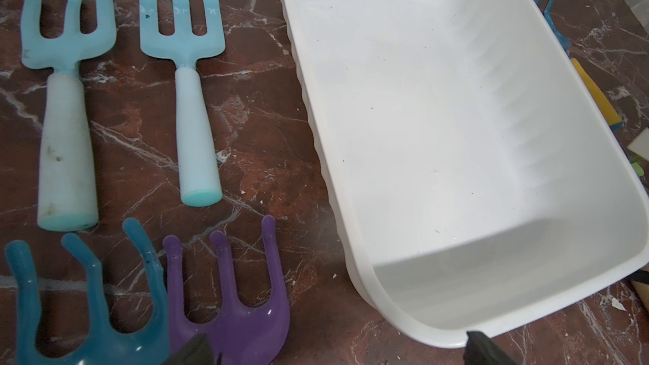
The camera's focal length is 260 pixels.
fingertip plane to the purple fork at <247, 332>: 4.9 centimetres
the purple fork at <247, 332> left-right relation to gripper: left
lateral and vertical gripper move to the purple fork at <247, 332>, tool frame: 5.7 centimetres to the left and 5.8 centimetres down
